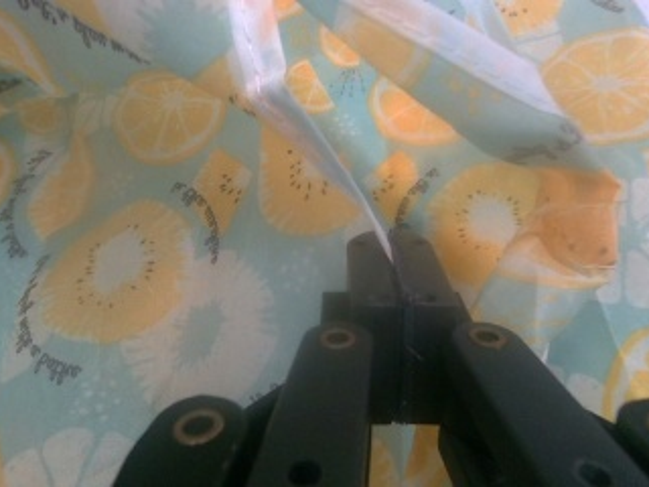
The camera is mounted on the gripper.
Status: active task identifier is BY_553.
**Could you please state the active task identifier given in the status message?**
The active task identifier is BY_553.

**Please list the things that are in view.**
Patterned thin material, black gripper

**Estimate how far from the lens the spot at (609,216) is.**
Approx. 0.121 meters

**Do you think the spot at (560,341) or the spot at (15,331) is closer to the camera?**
The spot at (560,341)

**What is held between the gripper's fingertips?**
A pale edge of the thin material

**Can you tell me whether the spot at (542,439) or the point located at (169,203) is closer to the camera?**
The spot at (542,439)

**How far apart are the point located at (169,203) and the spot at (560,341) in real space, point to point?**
Approx. 0.122 meters

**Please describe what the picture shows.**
A black gripper pinches the pale edge of a thin, light blue-green material printed with yellow and orange fruit slices.

